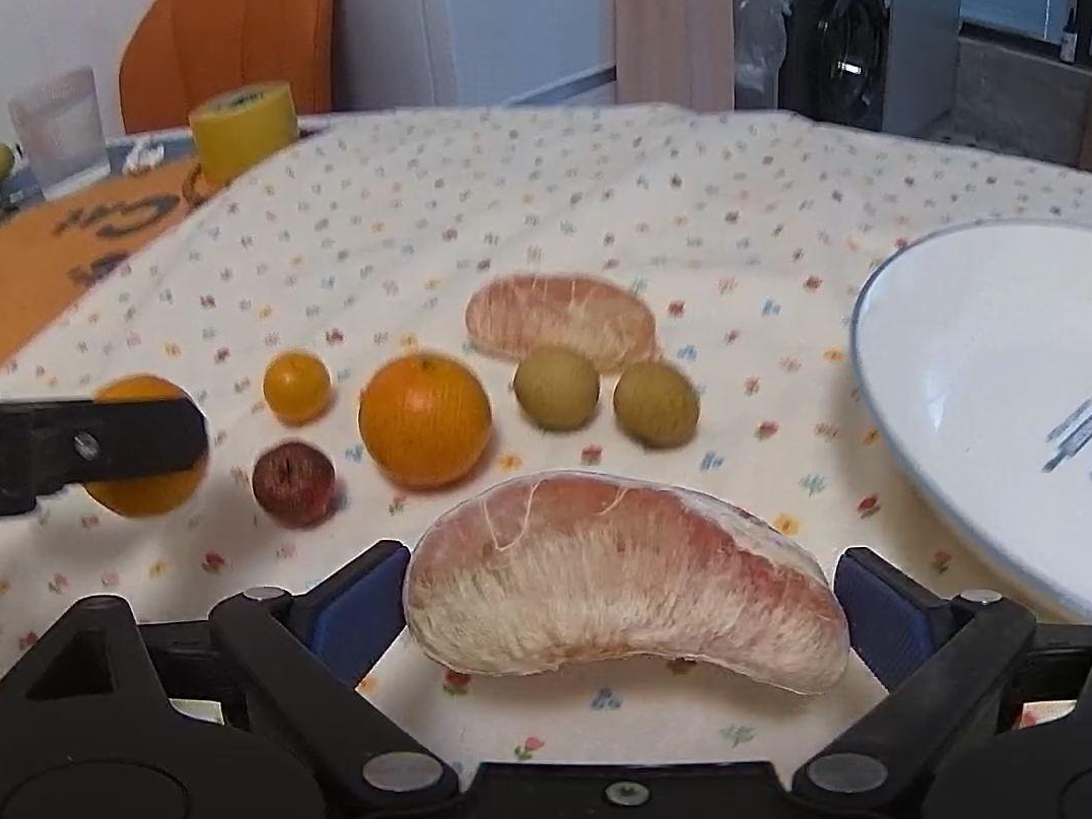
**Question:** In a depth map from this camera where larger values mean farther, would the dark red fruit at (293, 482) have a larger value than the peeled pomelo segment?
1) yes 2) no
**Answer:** 1) yes

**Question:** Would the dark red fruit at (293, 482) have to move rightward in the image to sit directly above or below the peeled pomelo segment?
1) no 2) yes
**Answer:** 2) yes

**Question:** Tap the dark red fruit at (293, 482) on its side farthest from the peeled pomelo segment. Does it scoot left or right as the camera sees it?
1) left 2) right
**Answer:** 2) right

